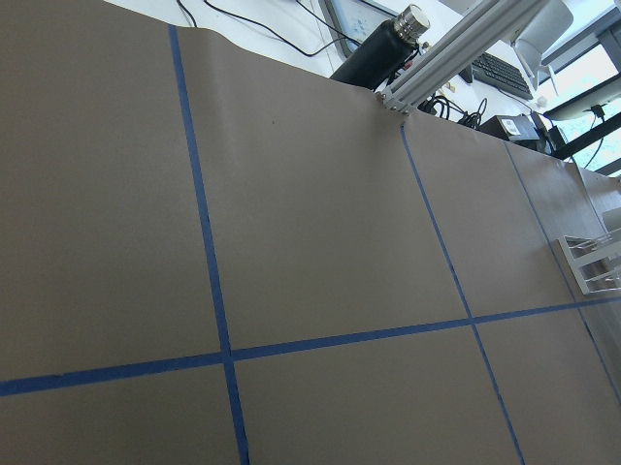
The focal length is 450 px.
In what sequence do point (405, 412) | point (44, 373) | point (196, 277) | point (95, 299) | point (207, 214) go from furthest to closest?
point (405, 412) > point (207, 214) > point (196, 277) > point (95, 299) > point (44, 373)

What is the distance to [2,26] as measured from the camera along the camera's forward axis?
40.6cm

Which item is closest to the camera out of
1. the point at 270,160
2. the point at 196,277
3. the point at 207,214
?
the point at 196,277

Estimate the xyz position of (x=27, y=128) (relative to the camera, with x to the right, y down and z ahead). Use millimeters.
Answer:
(-240, -91, 381)

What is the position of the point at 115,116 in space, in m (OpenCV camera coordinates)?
(-0.190, -0.115, 0.439)

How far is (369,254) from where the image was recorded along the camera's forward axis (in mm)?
583

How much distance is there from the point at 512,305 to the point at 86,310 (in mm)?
650

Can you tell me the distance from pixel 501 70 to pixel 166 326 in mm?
1560

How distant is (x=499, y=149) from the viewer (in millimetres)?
1005

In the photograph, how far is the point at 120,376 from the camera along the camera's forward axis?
0.34 meters

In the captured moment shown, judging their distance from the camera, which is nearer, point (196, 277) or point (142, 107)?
point (196, 277)

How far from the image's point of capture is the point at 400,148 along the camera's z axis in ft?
2.44

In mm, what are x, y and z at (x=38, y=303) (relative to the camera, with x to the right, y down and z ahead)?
(-200, 51, 331)

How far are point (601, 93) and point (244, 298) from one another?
118.1 centimetres

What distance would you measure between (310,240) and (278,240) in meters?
0.05

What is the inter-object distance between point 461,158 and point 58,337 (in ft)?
2.47

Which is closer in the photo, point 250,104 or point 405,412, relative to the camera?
point 405,412

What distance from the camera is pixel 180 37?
53.9 centimetres

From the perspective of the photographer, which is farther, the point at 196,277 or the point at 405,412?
the point at 405,412

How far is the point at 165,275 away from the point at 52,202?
0.354ft

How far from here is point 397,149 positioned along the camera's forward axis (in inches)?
28.90

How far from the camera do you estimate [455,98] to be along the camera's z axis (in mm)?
1249

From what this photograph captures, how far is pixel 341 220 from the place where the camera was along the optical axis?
0.58 meters
